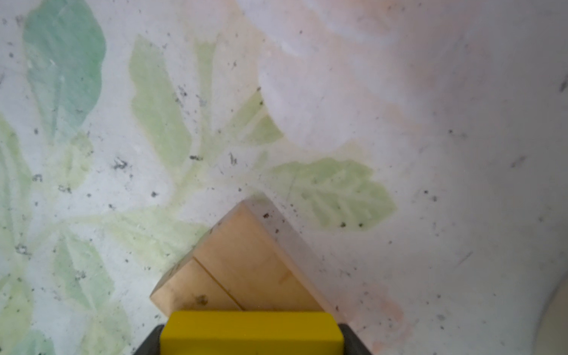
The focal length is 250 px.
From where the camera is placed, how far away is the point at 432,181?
0.377 feet

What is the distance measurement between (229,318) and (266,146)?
0.205ft

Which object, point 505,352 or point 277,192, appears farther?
point 505,352

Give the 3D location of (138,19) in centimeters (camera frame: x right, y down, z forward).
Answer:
(-5.4, -5.4, 9.1)

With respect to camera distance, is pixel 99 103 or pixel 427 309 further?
pixel 427 309

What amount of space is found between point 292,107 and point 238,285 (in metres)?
0.068

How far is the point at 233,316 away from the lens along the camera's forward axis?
0.089 metres

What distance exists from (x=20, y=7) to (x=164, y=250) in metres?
0.100

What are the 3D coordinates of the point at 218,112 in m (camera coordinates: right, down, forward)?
(-0.026, -0.024, 0.099)

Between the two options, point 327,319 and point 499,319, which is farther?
point 499,319

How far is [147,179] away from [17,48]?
0.211 ft

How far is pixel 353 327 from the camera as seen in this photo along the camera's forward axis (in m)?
0.120

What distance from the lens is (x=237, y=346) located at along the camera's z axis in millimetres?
78

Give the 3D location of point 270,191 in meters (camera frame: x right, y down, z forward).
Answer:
(-0.006, 0.006, 0.106)

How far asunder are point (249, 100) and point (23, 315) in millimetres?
137

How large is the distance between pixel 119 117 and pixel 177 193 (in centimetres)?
3.6

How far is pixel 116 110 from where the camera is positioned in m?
0.094

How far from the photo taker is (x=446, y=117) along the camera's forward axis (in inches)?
4.40

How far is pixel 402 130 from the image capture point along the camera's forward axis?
0.361 feet

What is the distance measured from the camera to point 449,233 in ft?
0.392

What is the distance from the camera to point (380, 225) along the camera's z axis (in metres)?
0.115
